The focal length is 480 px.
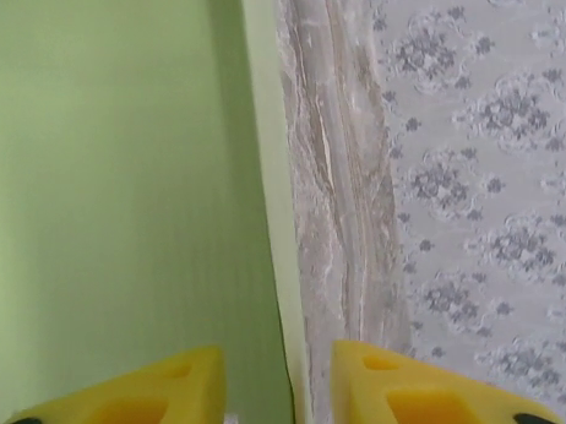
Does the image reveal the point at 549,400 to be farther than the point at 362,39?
Yes

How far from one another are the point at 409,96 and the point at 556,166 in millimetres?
130

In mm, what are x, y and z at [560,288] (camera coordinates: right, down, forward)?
(233, 64, 409)

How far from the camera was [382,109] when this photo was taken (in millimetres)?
406

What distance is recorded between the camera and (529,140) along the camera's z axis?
14.99 inches

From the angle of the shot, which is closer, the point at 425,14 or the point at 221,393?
the point at 221,393

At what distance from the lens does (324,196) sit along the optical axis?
32.6 cm

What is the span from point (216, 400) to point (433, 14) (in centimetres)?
38.2

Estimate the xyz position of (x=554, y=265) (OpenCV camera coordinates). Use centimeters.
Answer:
(22.6, 4.4, 40.4)

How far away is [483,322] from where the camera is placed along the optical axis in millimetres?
455

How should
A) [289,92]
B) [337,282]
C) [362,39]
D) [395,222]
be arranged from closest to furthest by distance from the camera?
1. [289,92]
2. [337,282]
3. [362,39]
4. [395,222]

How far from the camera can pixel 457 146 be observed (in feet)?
1.350

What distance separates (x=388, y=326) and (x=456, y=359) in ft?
0.358

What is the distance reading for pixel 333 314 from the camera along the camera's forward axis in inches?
13.36

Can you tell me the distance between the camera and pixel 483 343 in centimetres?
46.2

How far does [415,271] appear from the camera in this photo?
1.553 feet

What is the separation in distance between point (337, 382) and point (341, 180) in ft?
0.868

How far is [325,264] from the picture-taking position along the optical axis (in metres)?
0.329

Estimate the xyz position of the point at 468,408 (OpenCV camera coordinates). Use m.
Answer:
(0.026, 0.027, 0.068)

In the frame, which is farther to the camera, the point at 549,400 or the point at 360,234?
the point at 549,400

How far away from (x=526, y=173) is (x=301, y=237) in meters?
0.213

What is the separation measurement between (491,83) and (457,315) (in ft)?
0.716

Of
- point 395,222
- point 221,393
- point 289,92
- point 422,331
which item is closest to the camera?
point 221,393
